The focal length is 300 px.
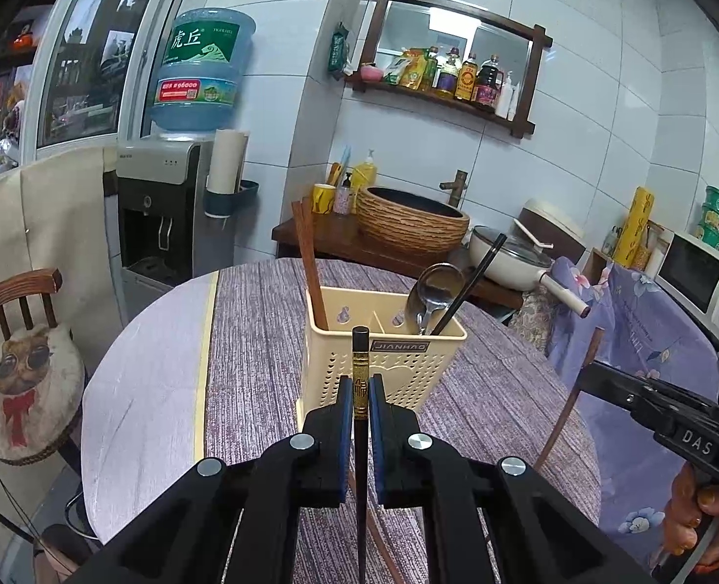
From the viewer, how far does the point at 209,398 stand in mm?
305

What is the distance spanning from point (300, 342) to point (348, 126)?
39.94 inches

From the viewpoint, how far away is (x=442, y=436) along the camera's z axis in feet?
1.096

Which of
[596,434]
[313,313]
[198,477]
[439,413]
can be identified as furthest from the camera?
[596,434]

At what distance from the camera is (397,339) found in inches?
9.39

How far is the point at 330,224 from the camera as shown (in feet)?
3.254

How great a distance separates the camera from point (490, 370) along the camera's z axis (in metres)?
0.473

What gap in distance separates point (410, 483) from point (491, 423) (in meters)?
0.373

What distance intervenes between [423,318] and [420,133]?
1031 mm

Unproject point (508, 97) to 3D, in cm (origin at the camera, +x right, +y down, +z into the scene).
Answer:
(55.8, -74.5, 86.0)

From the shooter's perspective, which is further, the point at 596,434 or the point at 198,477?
the point at 596,434

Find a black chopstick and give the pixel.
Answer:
(360, 469)

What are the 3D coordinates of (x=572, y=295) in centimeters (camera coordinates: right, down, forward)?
(58.1, 0.2, 67.3)

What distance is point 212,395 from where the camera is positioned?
31.1 cm

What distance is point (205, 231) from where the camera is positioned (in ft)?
2.508

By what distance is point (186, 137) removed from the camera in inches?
24.91

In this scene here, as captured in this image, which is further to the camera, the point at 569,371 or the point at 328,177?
the point at 328,177

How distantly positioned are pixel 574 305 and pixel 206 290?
867 millimetres
